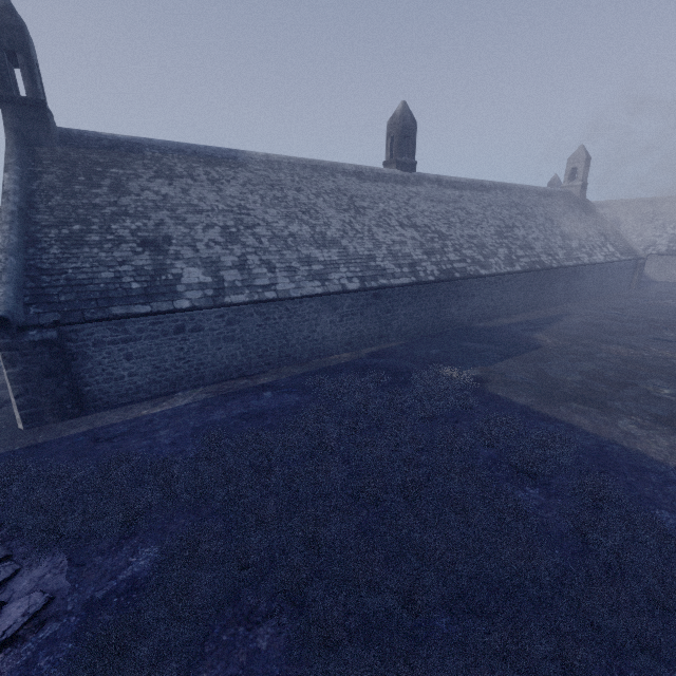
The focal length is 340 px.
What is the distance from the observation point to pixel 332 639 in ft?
13.9

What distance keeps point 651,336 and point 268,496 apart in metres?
20.8

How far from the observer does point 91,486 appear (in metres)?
6.95

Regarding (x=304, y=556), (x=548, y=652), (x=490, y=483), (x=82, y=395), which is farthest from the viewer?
(x=82, y=395)

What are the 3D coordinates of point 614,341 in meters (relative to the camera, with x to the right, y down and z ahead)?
(13.55, 0.18, 16.58)

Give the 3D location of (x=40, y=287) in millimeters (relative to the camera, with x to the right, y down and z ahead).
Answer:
(-8494, -1433, 9656)

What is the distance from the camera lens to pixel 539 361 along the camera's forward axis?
1408 centimetres

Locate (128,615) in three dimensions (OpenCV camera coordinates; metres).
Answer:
(-2.82, 3.73, 4.55)

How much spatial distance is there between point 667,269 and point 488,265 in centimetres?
3143

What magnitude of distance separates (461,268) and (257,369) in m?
12.3

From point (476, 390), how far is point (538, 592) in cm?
729

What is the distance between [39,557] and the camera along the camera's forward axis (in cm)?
562

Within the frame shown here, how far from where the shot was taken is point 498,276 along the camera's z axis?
2009cm

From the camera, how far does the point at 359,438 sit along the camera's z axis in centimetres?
818

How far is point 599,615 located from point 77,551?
8.09 m

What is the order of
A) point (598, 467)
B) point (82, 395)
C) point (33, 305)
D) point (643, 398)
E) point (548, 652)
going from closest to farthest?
1. point (548, 652)
2. point (598, 467)
3. point (33, 305)
4. point (82, 395)
5. point (643, 398)

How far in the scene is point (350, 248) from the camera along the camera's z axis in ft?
51.9

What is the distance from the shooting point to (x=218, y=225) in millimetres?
13484

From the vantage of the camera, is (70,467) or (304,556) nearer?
(304,556)

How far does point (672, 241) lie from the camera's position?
36.4 metres

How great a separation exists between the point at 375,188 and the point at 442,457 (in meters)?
17.1

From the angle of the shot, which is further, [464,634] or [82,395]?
[82,395]

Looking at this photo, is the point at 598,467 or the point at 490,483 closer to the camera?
the point at 490,483
